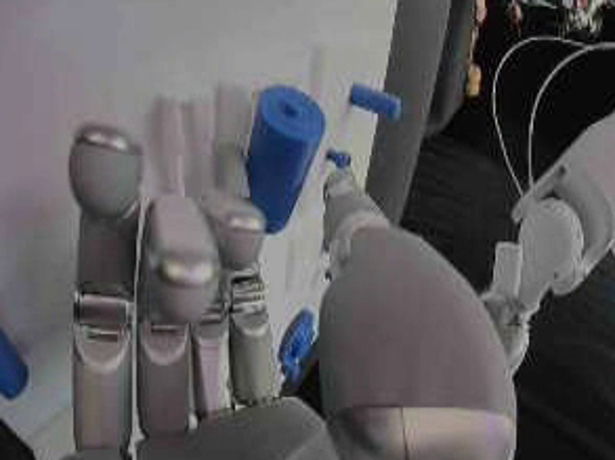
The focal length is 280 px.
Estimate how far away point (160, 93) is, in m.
0.103
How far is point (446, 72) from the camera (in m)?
1.149
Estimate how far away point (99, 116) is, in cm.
8.7
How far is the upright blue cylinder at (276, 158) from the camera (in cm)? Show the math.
True size ~ 2.9 cm
Edges: (249, 154), (311, 165)
Apparent size = sqrt((311 - 249)**2 + (165 - 154)**2) = 63 px
Distance from the camera = focal length * true size / apparent size = 280 * 2.9 / 63 = 12.9 cm
